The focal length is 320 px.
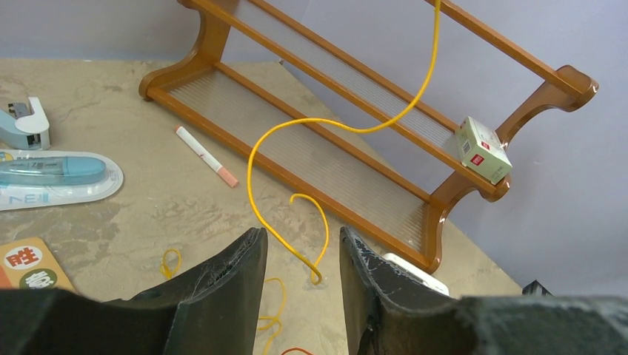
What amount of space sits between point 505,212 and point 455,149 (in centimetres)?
25.0

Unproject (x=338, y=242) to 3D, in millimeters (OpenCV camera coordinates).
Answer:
(27, 85, 440)

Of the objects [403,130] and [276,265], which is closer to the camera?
[276,265]

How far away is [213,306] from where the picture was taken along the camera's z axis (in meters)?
0.072

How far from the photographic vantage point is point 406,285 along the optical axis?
0.264 ft

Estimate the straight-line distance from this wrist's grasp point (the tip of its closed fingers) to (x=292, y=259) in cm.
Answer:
24.8

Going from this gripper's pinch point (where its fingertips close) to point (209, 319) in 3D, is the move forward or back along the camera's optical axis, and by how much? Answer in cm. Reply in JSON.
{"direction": "back", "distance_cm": 7.9}

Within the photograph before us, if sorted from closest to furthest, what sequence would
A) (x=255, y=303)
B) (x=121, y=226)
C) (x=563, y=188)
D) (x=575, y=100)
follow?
(x=255, y=303) → (x=121, y=226) → (x=575, y=100) → (x=563, y=188)

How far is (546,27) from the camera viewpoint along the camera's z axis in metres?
0.496

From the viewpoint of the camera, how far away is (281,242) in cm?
39.4

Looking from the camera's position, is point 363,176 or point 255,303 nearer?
point 255,303

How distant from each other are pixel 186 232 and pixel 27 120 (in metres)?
0.195

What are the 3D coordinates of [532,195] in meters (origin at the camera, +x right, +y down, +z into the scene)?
(0.386, 0.027, 0.568)

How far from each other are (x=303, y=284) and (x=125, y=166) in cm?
24.8

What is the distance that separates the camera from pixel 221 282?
8.1 centimetres

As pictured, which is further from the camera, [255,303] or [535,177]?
[535,177]

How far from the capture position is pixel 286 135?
54.6cm

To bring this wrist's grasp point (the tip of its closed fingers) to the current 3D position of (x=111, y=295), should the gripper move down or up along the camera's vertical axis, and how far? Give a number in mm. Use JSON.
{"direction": "down", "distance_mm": 74}

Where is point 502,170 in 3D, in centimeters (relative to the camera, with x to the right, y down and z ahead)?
(23.4, -1.3, 40.3)

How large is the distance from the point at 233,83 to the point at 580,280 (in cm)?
71.6

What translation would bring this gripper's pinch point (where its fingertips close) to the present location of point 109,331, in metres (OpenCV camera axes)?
(-0.020, -0.005, -0.107)

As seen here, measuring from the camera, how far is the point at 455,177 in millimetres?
540

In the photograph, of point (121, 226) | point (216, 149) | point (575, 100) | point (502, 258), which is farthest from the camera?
point (502, 258)

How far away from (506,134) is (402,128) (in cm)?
18.4

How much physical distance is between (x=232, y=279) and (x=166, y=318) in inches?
1.52

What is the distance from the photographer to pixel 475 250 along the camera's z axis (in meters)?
0.589

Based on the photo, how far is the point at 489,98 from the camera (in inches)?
22.39
